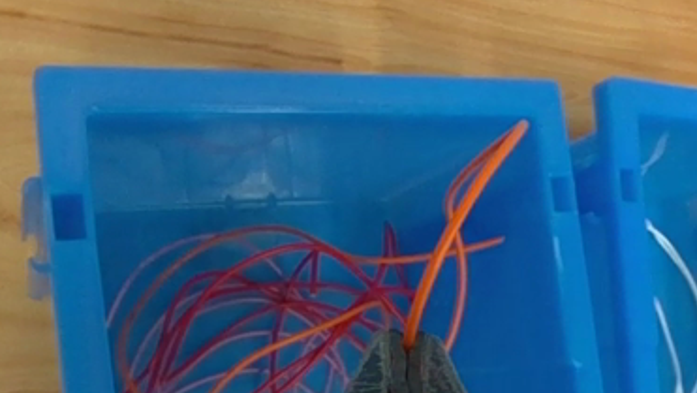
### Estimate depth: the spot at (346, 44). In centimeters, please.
35.9 cm

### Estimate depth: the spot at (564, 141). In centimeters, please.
25.1 cm

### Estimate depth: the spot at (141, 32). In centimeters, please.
32.6 cm

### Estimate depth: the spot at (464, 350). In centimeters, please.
28.5 cm

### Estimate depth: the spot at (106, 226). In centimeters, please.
29.6 cm

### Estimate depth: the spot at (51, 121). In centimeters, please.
19.8 cm

